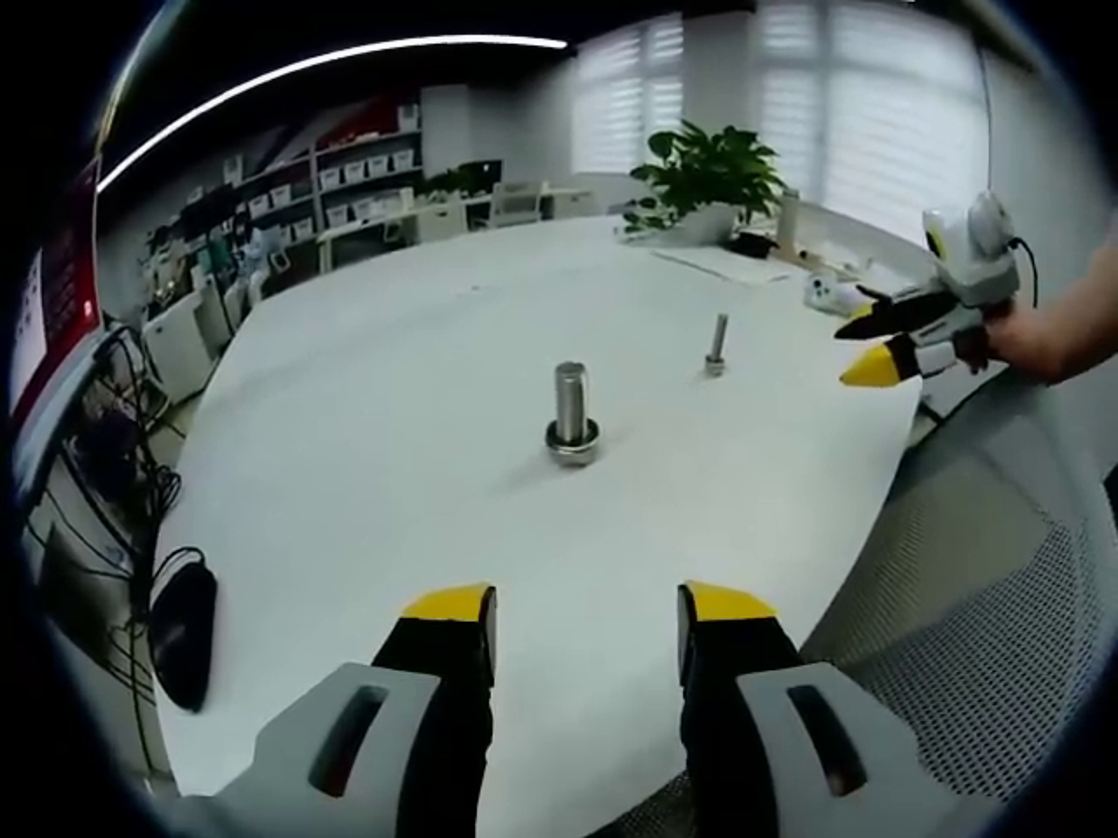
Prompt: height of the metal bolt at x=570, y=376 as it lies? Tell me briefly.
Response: It's 68 mm tall.

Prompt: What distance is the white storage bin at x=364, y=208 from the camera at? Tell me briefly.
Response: Somewhere near 3715 mm.

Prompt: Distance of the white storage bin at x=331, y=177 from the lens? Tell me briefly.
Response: Around 3226 mm.

